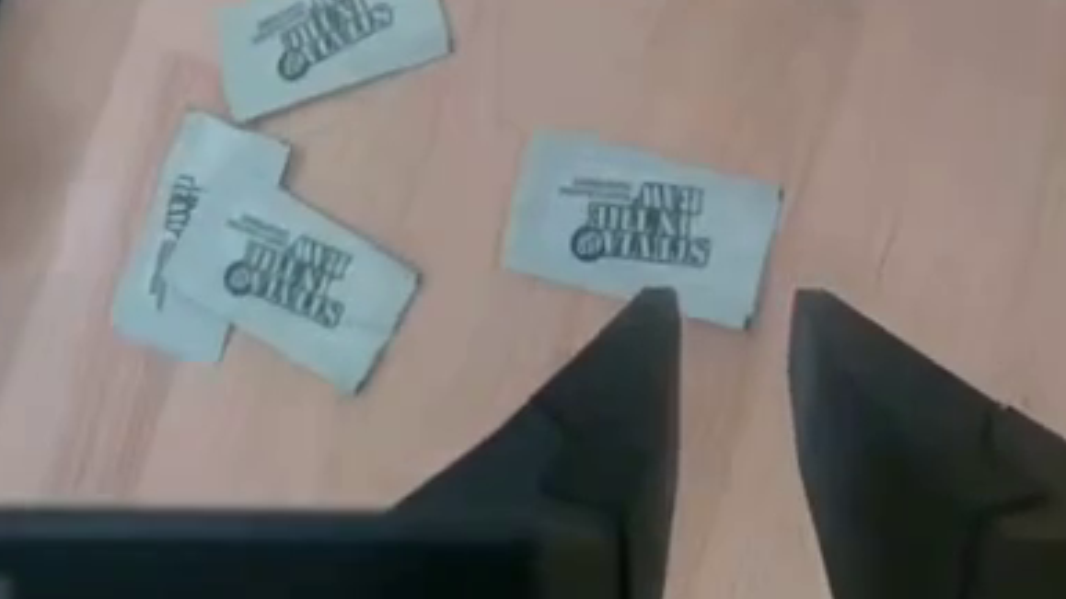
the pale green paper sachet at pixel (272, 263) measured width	3 centimeters
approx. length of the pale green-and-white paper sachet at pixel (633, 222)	6 centimeters
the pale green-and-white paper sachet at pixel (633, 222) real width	3 centimeters
